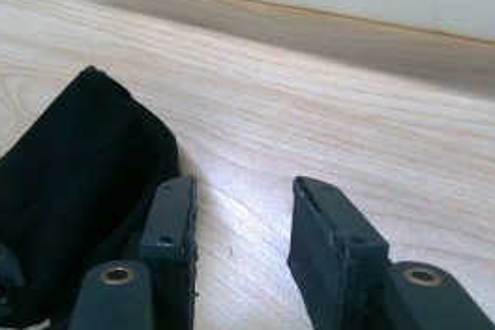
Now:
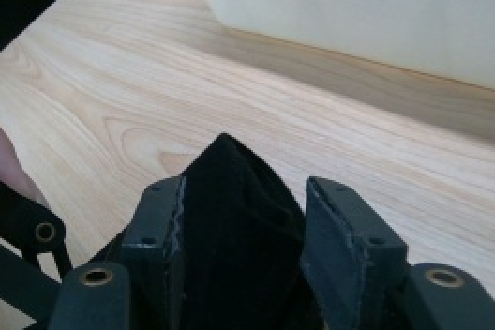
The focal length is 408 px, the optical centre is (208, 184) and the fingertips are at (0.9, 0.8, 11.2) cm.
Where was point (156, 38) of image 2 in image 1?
out of view
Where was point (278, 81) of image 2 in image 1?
[165, 24]
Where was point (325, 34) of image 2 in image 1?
out of view
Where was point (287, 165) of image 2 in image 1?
[169, 98]
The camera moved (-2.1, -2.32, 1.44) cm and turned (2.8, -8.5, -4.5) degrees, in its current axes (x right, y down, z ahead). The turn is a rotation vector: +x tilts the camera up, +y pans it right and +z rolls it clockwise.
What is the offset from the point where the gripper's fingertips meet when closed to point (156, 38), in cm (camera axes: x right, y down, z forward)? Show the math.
In image 1: out of view, so can't triangulate
Estimated depth ~ 31.5 cm
Right of the camera = (x - centre x) * depth / focal length = (156 - 208) * 31.5 / 408 = -4.0 cm
Down from the camera = (y - centre y) * depth / focal length = (38 - 184) * 31.5 / 408 = -11.3 cm
From the fingertips = (right, down, depth) - fingertips = (-4.0, -11.3, 31.5) - (0.9, 0.8, 11.2) = (-4.9, -12.1, 20.3) cm
If I closed now, would that point be between the fingertips? no
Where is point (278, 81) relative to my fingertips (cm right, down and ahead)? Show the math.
In image 1: (165, 24)
Lens distortion: small
With the camera's turn undone = (165, 24) rotated by (-2.8, 8.5, 4.5) degrees = (238, 46)
Shift in x = 238 - 278 = -40 px
Pixels from centre = 238 - 208 = 30 px
Depth = (focal length * move right - pixels from centre * move ahead) / shift = (408 * (-2.1) - 30 * 1.44) / (-40) = (-856.8 - 43.2) / (-40) = -900 / (-40) = 22.5 cm
Right of the camera = (x - centre x) * depth / focal length = (278 - 208) * 22.5 / 408 = 3.9 cm
Down from the camera = (y - centre y) * depth / focal length = (81 - 184) * 22.5 / 408 = -5.7 cm
From the fingertips = (right, down, depth) - fingertips = (3.9, -5.7, 22.5) - (0.9, 0.8, 11.2) = (3.0, -6.5, 11.3) cm
If I closed now, would that point be between the fingertips? no
